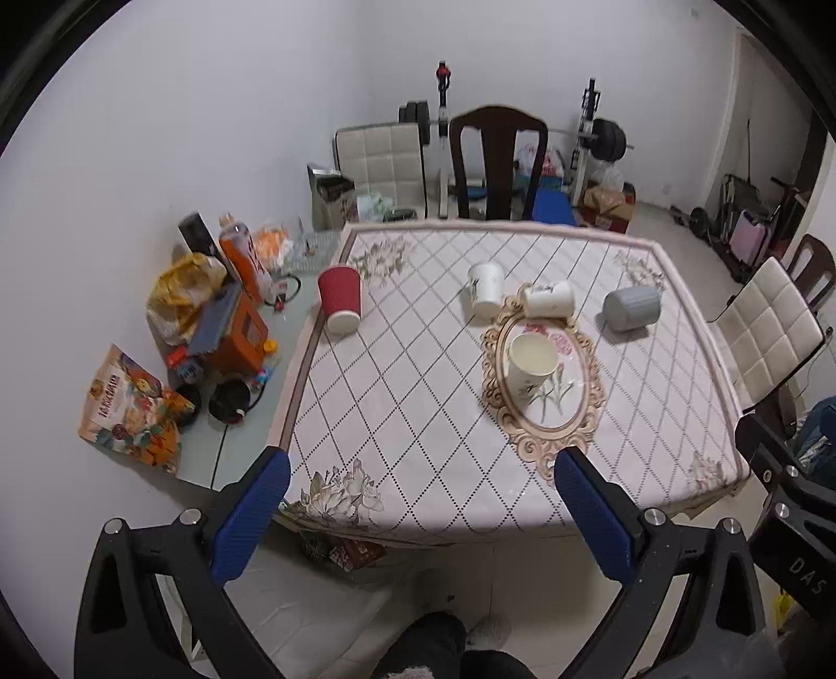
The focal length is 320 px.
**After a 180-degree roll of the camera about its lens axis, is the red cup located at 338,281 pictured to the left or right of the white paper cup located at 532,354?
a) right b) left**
a)

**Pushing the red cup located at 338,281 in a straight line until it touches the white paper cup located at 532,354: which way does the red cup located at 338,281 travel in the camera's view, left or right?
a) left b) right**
b)

